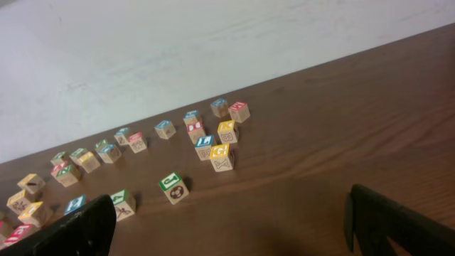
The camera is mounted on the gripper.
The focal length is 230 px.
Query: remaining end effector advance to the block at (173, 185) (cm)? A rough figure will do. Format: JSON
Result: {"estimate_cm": 19}
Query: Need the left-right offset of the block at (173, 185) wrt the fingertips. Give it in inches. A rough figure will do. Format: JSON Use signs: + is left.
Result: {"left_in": 3}
